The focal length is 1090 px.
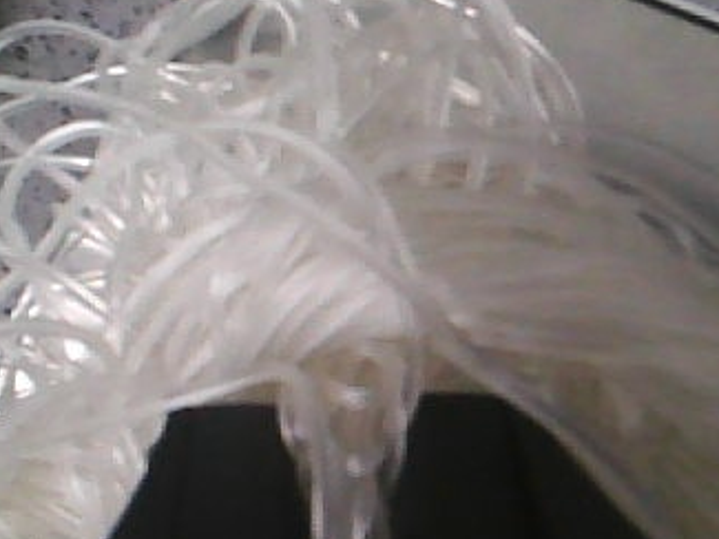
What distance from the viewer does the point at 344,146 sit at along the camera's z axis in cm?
13.5

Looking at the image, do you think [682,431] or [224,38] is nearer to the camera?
[682,431]

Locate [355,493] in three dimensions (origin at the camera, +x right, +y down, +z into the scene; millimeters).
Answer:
(0, 21, 104)

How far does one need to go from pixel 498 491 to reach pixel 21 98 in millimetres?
146

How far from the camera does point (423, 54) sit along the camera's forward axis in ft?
0.497

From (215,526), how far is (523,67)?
0.098 m

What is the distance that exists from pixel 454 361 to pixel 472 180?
0.026m

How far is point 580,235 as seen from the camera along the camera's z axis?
0.132 meters

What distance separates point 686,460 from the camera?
0.123 m

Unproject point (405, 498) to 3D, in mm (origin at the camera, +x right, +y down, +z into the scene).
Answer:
(4, 19, 95)

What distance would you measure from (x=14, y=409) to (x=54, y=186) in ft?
0.241

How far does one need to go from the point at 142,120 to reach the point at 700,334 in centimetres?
8.0

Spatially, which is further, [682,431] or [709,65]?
[709,65]

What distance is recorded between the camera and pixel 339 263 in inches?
4.86

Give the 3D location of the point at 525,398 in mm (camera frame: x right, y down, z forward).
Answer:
(17, 13, 114)

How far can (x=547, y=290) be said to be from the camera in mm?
124

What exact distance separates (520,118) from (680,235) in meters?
0.032

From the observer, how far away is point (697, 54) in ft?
0.549

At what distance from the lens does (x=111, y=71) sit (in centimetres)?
17.1

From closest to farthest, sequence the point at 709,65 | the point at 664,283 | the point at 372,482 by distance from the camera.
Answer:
1. the point at 372,482
2. the point at 664,283
3. the point at 709,65

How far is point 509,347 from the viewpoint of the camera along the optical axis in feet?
0.398

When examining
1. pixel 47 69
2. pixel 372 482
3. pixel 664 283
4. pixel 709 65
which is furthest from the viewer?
pixel 47 69

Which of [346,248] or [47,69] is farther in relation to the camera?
[47,69]
